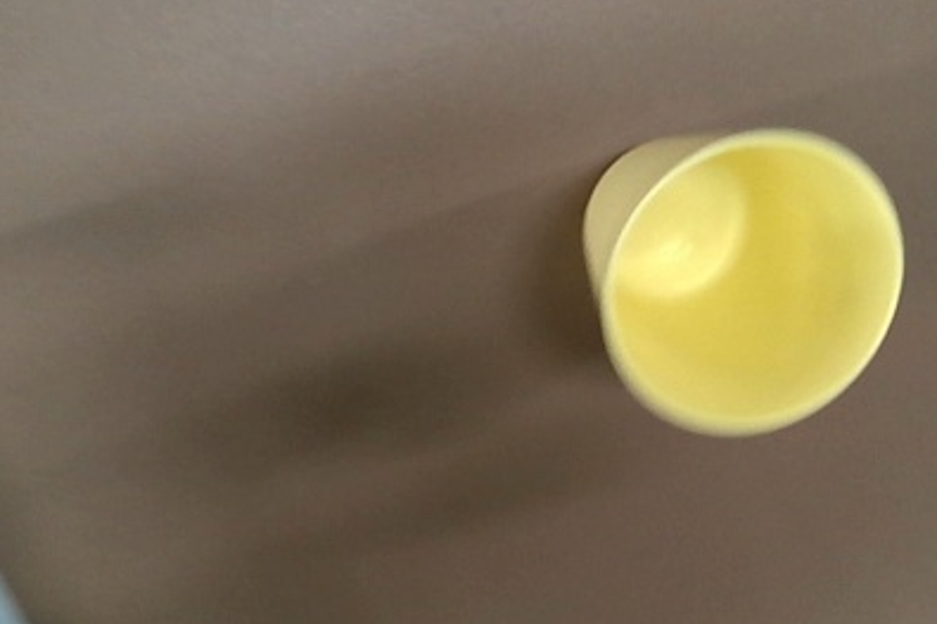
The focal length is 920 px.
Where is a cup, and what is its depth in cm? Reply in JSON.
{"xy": [741, 252], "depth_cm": 30.2}
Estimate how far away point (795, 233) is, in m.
0.28
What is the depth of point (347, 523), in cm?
33.8
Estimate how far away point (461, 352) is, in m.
0.32
